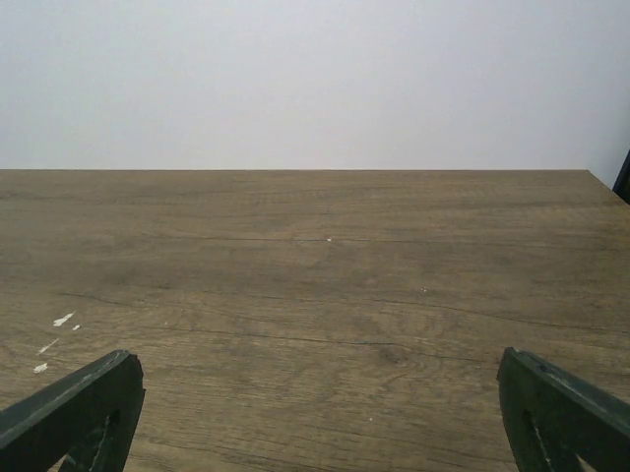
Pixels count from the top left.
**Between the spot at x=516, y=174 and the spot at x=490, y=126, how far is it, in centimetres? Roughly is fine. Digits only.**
7

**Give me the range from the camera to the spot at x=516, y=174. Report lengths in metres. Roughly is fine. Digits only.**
0.47

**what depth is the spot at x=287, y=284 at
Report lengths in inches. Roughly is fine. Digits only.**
12

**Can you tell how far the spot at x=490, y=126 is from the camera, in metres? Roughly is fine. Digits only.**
0.45

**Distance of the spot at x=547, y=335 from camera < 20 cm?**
no

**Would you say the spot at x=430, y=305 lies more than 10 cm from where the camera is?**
yes

